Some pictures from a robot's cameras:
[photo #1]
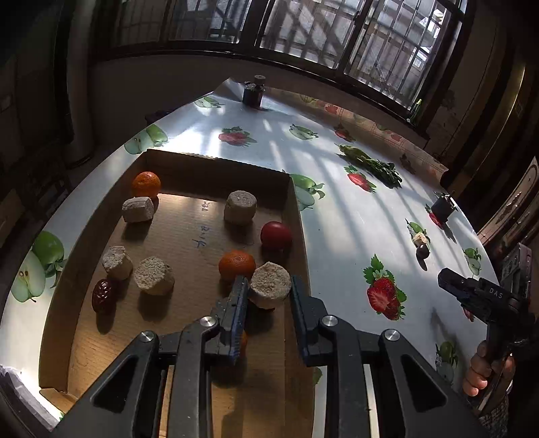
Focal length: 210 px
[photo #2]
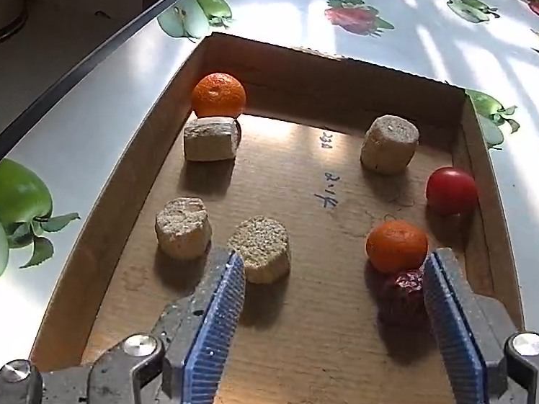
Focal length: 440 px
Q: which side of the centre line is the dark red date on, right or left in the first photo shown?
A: Left
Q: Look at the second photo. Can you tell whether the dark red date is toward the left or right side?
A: Right
